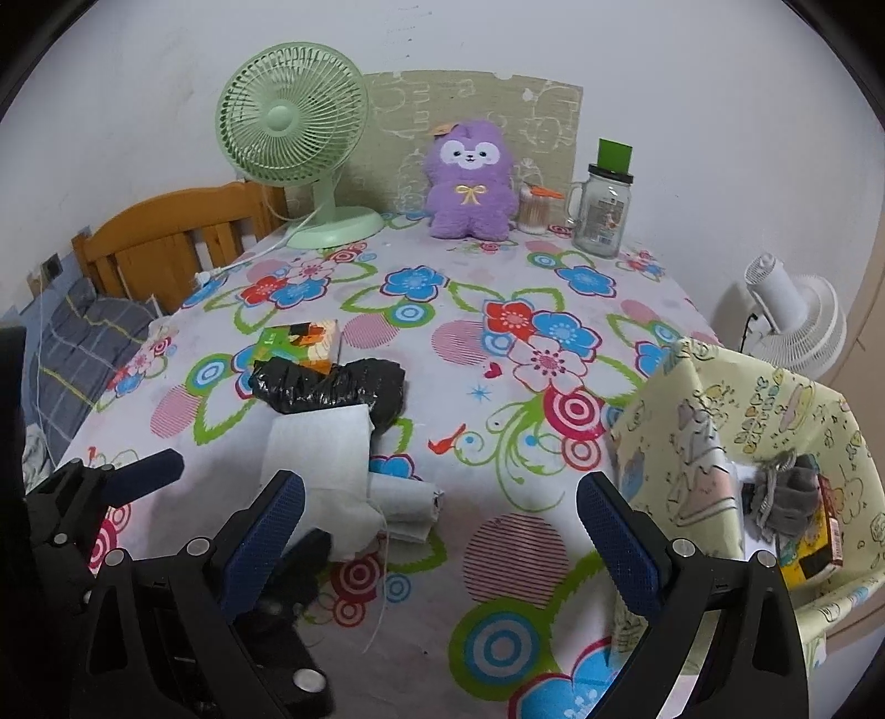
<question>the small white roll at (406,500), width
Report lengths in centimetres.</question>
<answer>3.7 centimetres</answer>
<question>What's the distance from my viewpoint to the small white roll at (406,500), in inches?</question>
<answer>6.7 inches</answer>
